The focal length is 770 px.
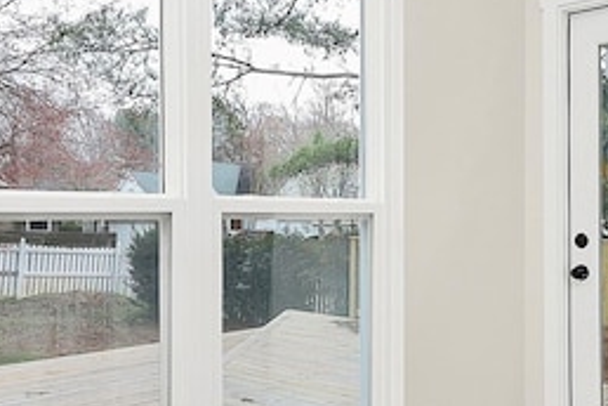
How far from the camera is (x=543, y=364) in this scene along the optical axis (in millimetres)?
3110

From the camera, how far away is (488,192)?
300 centimetres

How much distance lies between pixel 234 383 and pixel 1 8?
1.13 meters

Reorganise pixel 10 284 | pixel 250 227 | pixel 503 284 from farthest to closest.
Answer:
pixel 503 284 → pixel 250 227 → pixel 10 284

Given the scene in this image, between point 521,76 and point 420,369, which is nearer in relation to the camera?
point 420,369

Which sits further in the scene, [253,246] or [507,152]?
[507,152]

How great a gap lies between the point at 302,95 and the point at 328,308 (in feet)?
2.26

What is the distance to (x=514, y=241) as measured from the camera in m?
3.14

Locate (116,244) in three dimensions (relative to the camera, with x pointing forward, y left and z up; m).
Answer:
(2.01, 0.46, -0.11)

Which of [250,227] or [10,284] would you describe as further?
[250,227]

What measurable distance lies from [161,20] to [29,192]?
1.94ft

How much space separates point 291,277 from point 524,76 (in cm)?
146

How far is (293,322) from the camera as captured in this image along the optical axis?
94.9 inches

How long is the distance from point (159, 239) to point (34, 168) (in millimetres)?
362

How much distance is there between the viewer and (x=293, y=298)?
2.41 m

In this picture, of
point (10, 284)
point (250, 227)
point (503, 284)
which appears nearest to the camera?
point (10, 284)

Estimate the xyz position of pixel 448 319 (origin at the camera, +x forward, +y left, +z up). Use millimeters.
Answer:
(2807, -544, -435)

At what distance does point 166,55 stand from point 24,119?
42 centimetres

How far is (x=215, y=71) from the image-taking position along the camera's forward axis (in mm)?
2243

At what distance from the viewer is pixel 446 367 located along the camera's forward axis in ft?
9.17

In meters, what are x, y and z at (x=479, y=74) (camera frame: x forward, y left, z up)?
(2.96, -0.69, 0.50)

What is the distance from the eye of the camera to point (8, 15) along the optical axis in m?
1.87

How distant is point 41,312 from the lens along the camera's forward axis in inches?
74.3
